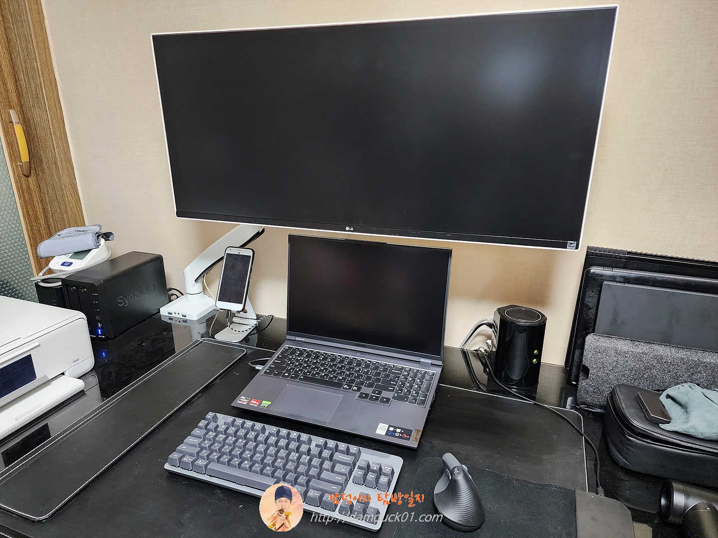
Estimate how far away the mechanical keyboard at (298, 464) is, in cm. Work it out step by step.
Endpoints: (188, 436), (391, 495)
True size ~ 33.3 cm
Apparent size = sqrt((391 - 188)**2 + (495 - 436)**2) = 211 px
Focal length ~ 480 px
Depth = focal length * true size / apparent size = 480 * 33.3 / 211 = 75.8 cm
